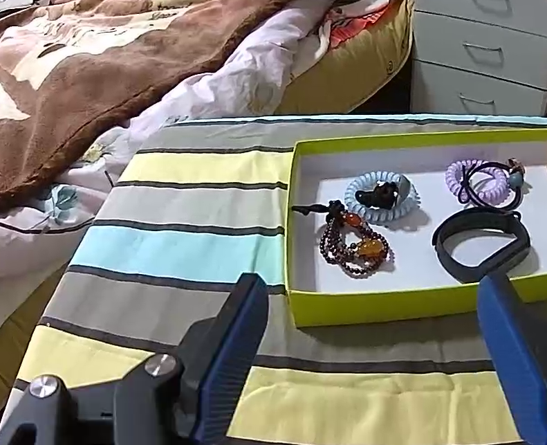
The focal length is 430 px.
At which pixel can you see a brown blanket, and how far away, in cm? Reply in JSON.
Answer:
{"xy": [66, 68], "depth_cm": 71.4}

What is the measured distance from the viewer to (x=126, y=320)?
0.880ft

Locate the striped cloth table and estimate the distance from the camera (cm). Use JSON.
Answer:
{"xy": [377, 421], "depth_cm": 19.8}

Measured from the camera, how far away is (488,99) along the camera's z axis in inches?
37.98

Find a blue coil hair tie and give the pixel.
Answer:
[381,198]

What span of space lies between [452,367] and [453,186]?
15.0 centimetres

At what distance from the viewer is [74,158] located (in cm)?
53.0

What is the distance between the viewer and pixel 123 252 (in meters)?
0.31

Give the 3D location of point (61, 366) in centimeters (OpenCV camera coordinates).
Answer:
(-14.3, 9.6, 24.5)

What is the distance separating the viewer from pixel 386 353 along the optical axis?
22.5 centimetres

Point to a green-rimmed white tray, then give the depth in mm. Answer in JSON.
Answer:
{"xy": [301, 248], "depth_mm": 288}

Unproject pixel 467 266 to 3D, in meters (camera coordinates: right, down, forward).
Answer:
(0.116, 0.029, 0.237)

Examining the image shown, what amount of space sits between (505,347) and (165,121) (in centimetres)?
56.1

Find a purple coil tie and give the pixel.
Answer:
(485, 180)

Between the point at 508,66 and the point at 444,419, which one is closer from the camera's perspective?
the point at 444,419

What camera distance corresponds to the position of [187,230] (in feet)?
1.06

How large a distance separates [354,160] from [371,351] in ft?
0.54

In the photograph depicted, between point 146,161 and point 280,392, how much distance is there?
268 millimetres

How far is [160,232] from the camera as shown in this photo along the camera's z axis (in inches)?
12.85

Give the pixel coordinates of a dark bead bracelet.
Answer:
(353, 245)

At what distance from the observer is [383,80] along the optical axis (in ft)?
3.27

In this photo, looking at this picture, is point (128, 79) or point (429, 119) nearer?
point (429, 119)

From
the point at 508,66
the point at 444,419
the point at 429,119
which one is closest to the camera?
the point at 444,419
